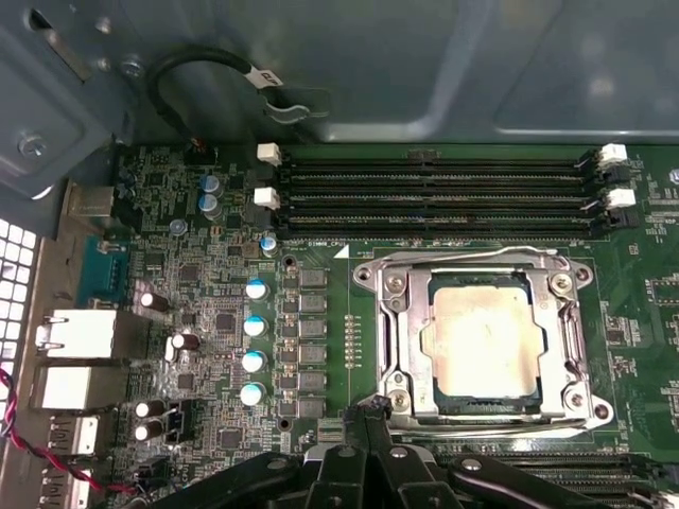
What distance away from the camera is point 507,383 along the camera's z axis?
0.163 meters

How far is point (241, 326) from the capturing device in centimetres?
17.7

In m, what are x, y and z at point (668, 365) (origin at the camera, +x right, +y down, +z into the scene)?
(0.138, 0.044, 0.173)

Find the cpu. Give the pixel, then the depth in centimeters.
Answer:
(483,339), 16.7 centimeters

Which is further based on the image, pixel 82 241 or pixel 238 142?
pixel 238 142

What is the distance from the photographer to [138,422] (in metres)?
0.165

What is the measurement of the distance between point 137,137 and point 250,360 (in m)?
0.115

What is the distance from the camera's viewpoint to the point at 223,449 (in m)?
0.165

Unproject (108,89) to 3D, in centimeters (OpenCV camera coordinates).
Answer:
(-7.7, -5.8, 14.1)

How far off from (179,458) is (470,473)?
0.390 ft

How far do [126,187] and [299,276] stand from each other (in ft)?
0.294

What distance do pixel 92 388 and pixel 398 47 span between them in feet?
0.525

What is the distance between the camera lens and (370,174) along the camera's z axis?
19.2 cm

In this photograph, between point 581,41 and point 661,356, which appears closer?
point 581,41

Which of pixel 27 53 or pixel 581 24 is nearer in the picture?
pixel 27 53

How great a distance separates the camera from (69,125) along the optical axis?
129 millimetres

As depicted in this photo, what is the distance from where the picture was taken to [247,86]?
162mm

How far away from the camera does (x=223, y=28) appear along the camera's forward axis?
0.442 ft
